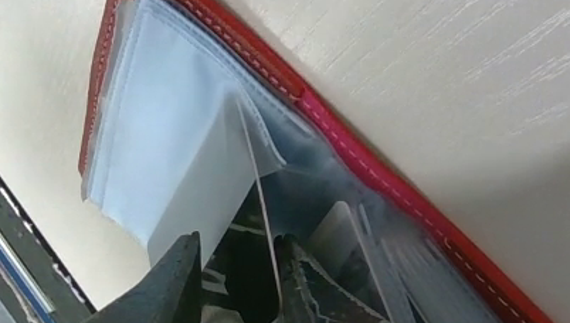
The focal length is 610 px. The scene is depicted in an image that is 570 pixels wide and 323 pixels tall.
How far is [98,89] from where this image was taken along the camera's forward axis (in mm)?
179

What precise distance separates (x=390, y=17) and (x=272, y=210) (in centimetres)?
5.1

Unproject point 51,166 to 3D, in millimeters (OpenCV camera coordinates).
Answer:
(-95, 2, 242)

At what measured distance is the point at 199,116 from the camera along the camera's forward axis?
0.513ft

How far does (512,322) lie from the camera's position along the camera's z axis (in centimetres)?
12.5

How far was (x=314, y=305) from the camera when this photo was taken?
97 mm

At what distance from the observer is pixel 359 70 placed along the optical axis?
0.125 m

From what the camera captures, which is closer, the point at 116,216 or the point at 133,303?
the point at 133,303

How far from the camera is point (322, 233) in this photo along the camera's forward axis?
136mm

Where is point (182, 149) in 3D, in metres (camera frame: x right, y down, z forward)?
(-0.029, -0.003, 0.168)

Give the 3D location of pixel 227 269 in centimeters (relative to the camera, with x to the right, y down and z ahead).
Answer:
(-1.5, 2.8, 15.5)

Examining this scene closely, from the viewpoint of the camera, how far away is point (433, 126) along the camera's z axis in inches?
4.73

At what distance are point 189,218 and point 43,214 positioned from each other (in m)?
0.130

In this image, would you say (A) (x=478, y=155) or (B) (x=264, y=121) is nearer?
(A) (x=478, y=155)

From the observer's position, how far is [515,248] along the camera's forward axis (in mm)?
121

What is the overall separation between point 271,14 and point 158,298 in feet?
0.218

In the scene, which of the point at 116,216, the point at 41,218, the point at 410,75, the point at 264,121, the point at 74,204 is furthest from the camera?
the point at 41,218

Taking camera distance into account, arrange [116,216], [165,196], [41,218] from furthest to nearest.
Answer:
[41,218]
[116,216]
[165,196]

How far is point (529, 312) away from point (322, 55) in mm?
66

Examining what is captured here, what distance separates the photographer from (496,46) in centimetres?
10.5

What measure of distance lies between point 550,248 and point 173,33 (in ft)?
0.305

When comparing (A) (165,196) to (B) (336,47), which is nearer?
(B) (336,47)
